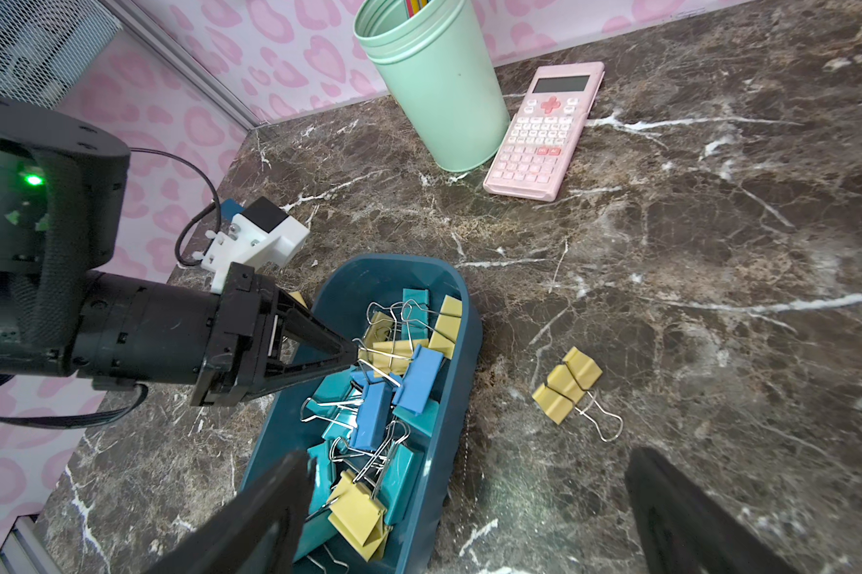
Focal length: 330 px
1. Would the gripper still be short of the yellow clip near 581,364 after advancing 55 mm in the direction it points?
yes
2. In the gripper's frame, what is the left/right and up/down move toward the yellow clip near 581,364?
84 mm to the right / 70 mm down
